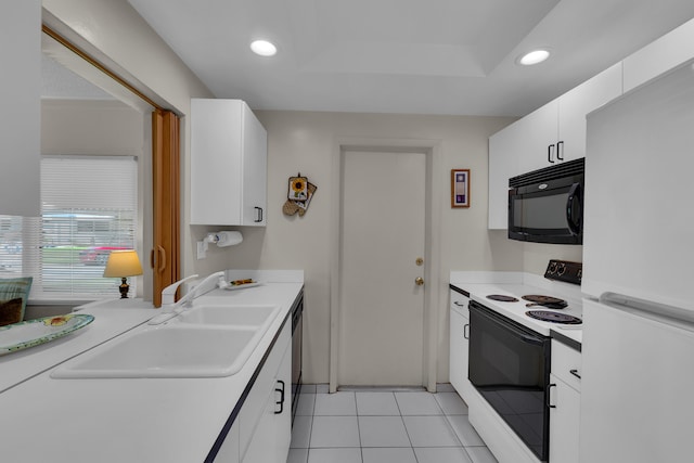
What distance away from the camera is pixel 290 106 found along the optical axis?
2.41 m

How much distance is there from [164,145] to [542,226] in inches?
85.3

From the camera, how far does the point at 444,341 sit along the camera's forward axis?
8.32 feet

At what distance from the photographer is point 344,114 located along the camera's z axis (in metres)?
2.50

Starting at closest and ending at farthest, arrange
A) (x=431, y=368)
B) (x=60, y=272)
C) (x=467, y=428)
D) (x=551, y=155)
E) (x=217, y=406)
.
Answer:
(x=217, y=406) → (x=60, y=272) → (x=551, y=155) → (x=467, y=428) → (x=431, y=368)

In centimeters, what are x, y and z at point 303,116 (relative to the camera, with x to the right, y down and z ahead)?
(-36, -95, 248)

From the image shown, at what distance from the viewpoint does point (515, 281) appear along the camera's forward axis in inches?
100

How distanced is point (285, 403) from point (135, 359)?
2.59 feet

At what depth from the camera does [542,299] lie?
6.29ft

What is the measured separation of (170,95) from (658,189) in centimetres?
202

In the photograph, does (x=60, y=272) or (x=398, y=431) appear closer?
(x=60, y=272)

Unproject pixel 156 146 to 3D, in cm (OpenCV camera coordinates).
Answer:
(-101, -45, 161)

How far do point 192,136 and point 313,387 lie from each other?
211cm

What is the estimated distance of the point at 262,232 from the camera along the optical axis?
98.0 inches

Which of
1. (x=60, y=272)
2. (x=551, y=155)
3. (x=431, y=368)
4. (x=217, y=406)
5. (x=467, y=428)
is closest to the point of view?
(x=217, y=406)

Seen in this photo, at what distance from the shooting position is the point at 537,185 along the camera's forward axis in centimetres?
179

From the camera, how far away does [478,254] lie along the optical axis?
8.34 ft

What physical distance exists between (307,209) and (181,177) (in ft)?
3.20

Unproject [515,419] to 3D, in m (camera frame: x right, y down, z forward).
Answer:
(0.88, 0.98, 1.58)

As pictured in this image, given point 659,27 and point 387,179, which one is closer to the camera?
point 659,27

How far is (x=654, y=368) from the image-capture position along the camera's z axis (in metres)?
0.70

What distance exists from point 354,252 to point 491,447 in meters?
1.59

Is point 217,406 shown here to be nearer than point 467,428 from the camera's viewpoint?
Yes
